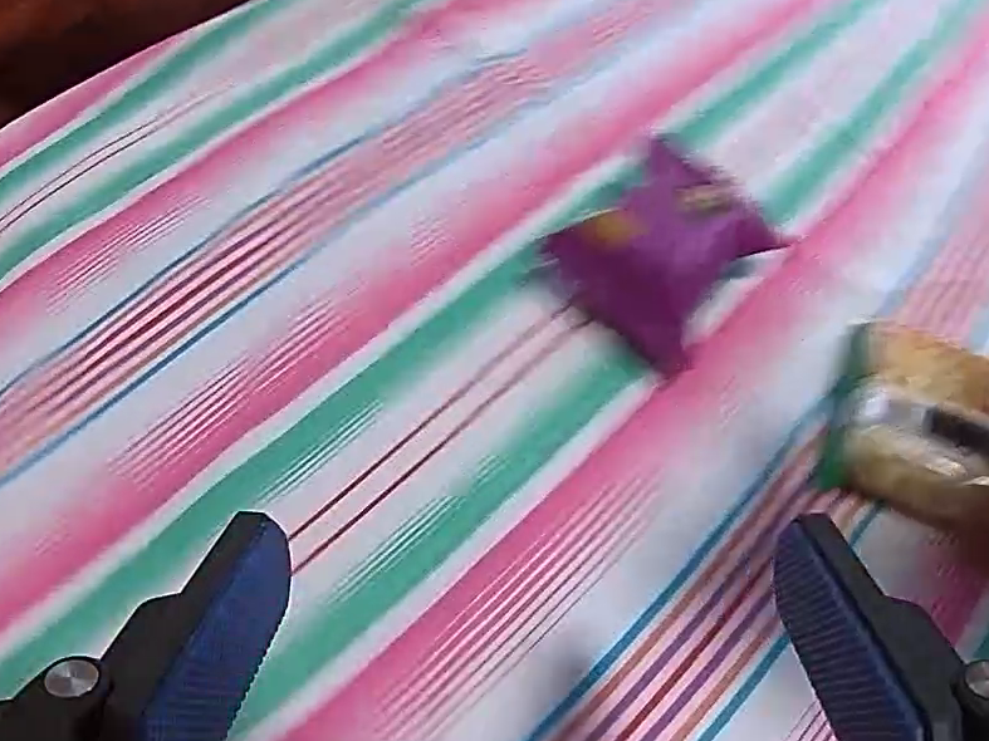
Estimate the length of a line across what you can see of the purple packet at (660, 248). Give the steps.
Physical span ≈ 5.9 cm
Edge pixels: (599, 323), (722, 174)
Apparent span = √((722 − 599)² + (323 − 174)²) = 193 px
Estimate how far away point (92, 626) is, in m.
0.163
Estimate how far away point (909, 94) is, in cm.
30.5
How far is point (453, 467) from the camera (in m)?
0.197
